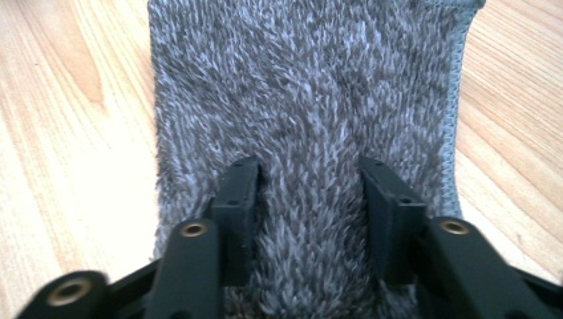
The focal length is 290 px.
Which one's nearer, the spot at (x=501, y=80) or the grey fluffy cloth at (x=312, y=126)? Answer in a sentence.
Looking at the spot at (x=501, y=80) and the grey fluffy cloth at (x=312, y=126), the camera sits closer to the grey fluffy cloth at (x=312, y=126).
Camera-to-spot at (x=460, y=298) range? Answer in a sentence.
Judging by eye, the spot at (x=460, y=298) is 4.9 cm from the camera.
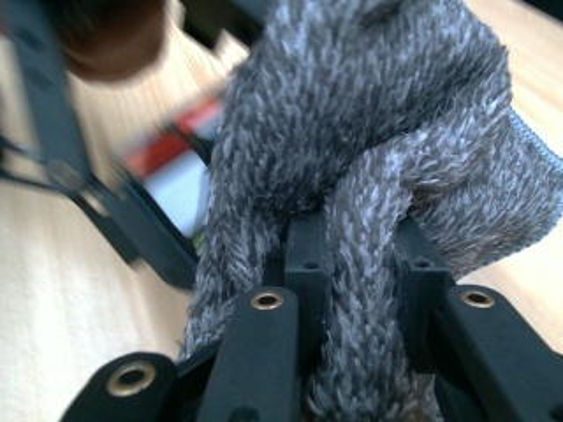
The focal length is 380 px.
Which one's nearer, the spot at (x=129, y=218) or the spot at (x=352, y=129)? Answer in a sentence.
Looking at the spot at (x=129, y=218) and the spot at (x=352, y=129), the camera sits closer to the spot at (x=352, y=129).
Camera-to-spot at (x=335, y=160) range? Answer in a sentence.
Judging by eye, the spot at (x=335, y=160) is 8.5 cm from the camera.
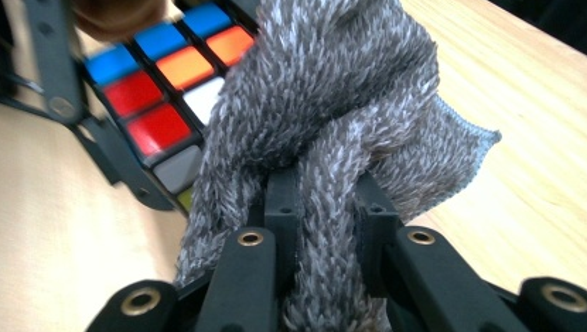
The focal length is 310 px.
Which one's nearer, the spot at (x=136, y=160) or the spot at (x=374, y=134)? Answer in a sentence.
Looking at the spot at (x=136, y=160) and the spot at (x=374, y=134), the camera sits closer to the spot at (x=374, y=134).
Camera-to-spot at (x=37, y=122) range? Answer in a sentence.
Judging by eye, the spot at (x=37, y=122) is 22.1 cm from the camera.
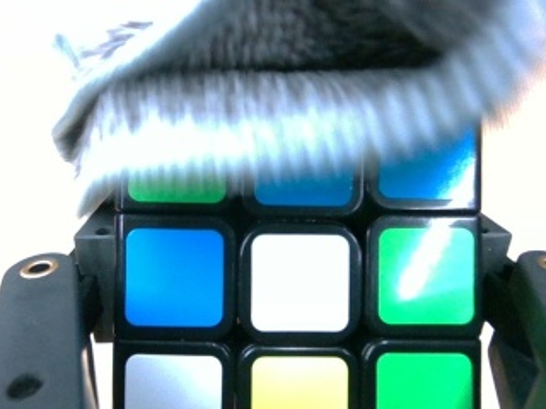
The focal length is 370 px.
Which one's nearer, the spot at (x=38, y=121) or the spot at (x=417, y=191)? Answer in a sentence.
Looking at the spot at (x=38, y=121) and the spot at (x=417, y=191), the camera sits closer to the spot at (x=417, y=191).
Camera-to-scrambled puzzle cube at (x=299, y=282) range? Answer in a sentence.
Judging by eye, the scrambled puzzle cube at (x=299, y=282) is 7.5 cm from the camera.
